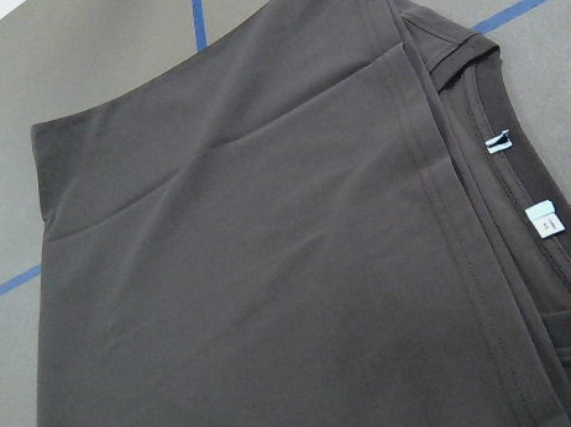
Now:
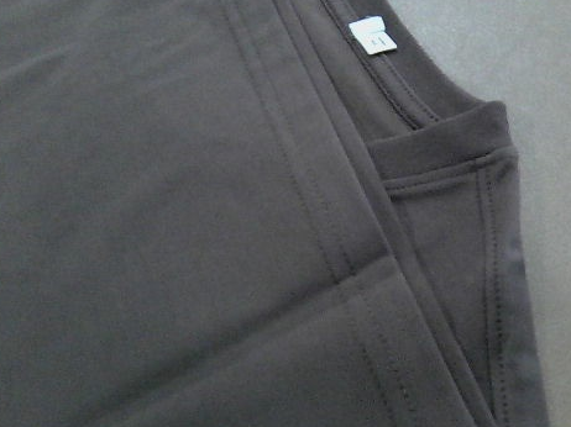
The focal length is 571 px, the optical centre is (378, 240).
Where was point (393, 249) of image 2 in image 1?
[565, 409]
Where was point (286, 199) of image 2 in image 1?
[483, 361]
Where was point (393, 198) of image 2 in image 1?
[564, 364]
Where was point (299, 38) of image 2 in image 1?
[487, 222]
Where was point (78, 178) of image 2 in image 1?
[341, 336]
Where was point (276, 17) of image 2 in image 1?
[468, 203]
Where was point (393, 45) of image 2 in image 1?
[562, 227]
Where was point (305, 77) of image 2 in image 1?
[493, 256]
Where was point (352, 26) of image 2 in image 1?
[528, 211]
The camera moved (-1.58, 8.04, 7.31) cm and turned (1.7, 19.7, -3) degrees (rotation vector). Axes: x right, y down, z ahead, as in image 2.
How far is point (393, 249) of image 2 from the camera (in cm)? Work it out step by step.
Same point in image 1: (565, 409)
Lens distortion: small
Corrected for the turn = (565, 409) rotated by (-1.7, -19.7, 3) degrees = (354, 423)
Shift in y = 423 - 249 = 174 px
Pixels from centre = 423 - 240 = 183 px
Depth = (focal length * move down - pixels from centre * move ahead) / shift = (571 * 8.04 - 183 * 7.31) / 174 = (4590.84 - 1337.73) / 174 = 3253.11 / 174 = 18.7 cm
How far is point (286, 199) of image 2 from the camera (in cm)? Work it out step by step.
Same point in image 1: (483, 361)
Lens distortion: small
Corrected for the turn = (483, 361) rotated by (-1.7, -19.7, 3) degrees = (278, 379)
Shift in y = 379 - 199 = 180 px
Pixels from centre = 379 - 240 = 139 px
Depth = (focal length * move down - pixels from centre * move ahead) / shift = (571 * 8.04 - 139 * 7.31) / 180 = (4590.84 - 1016.09) / 180 = 3574.75 / 180 = 19.9 cm
